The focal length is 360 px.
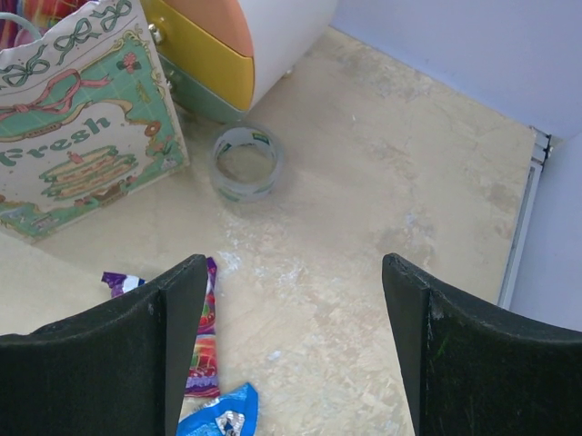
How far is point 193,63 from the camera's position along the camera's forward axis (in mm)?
378

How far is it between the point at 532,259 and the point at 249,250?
1.375 feet

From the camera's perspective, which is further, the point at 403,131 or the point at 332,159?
the point at 403,131

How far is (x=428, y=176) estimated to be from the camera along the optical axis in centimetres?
52.8

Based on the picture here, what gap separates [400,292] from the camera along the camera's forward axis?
0.410ft

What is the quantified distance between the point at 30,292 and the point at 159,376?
398 millimetres

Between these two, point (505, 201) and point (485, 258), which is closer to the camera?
point (485, 258)

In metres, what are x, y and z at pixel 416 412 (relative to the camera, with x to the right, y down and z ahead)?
(0.037, 0.059, 0.109)

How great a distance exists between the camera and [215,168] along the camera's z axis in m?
0.430

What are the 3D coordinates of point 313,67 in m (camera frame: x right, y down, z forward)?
(0.025, -0.242, 0.555)

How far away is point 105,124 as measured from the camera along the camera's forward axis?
30.1cm

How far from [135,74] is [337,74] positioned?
361 millimetres

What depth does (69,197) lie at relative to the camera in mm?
377

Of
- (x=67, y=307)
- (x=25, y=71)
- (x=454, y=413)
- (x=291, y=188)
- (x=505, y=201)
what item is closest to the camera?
(x=454, y=413)

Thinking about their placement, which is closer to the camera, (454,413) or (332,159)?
(454,413)

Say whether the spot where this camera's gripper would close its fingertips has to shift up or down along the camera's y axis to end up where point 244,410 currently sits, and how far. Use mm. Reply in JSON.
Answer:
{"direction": "down", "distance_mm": 180}

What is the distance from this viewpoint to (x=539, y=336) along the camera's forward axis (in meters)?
0.063

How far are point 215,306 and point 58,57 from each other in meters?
0.293

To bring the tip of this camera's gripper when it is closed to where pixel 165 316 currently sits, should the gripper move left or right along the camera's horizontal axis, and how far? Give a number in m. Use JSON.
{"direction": "left", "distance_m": 0.037}

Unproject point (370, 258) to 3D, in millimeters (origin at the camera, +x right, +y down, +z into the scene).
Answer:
(97, 47, 474)

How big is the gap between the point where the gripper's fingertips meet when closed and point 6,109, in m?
0.224

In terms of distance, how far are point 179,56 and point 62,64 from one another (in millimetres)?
176

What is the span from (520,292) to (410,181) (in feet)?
0.744

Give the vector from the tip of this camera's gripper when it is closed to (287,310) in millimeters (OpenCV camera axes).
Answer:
(-10, 91, 287)

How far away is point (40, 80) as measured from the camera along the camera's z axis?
227 mm

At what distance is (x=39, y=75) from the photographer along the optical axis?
0.735 feet

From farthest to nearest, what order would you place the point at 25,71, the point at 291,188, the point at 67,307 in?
the point at 291,188 → the point at 67,307 → the point at 25,71
